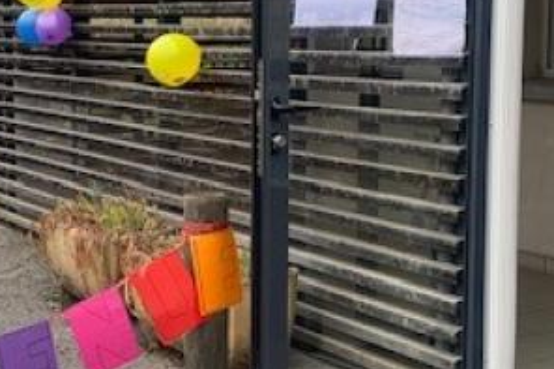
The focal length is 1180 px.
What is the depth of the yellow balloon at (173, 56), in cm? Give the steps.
Endpoints: (144, 60), (202, 60)
Real size ≈ 26.7 cm
Size in the image = 202 − 144 = 58 px
Depth = focal length × real size / size in the image = 1180 × 26.7 / 58 = 543.2 cm
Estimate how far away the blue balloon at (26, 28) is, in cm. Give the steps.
Endpoints: (26, 9), (29, 48)
Real size ≈ 24.1 cm
Size in the image = √((29 − 26)² + (48 − 9)²) = 39 px
Depth = focal length × real size / size in the image = 1180 × 24.1 / 39 = 729.2 cm
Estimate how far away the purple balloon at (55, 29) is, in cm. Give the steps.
Endpoints: (53, 8), (53, 47)
Real size ≈ 23.6 cm
Size in the image = 47 − 8 = 39 px
Depth = focal length × real size / size in the image = 1180 × 23.6 / 39 = 714.1 cm
